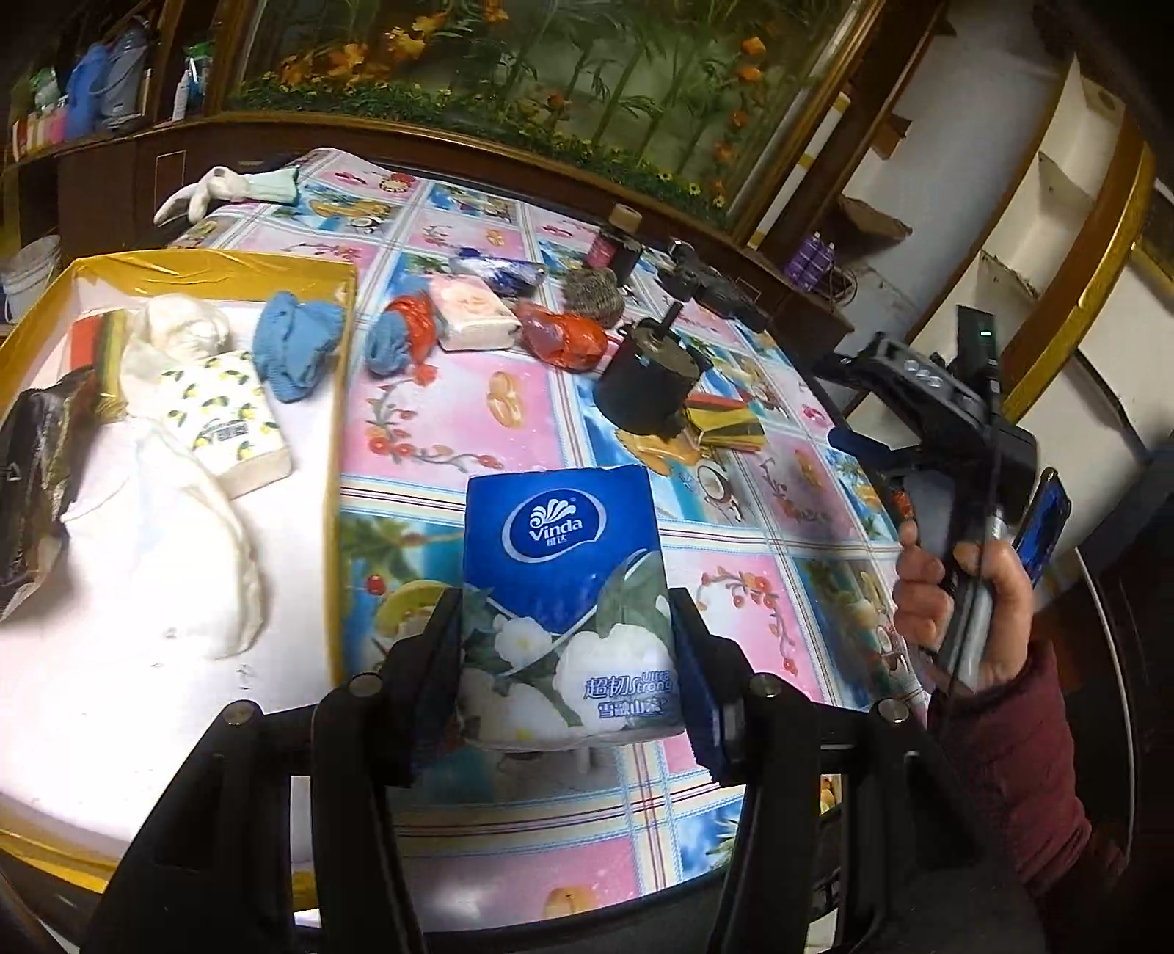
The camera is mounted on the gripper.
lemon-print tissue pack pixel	x=228, y=418
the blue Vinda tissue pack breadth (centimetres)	5
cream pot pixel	not in frame
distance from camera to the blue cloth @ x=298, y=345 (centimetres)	18
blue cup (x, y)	no blue cup in view
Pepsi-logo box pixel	no Pepsi-logo box in view
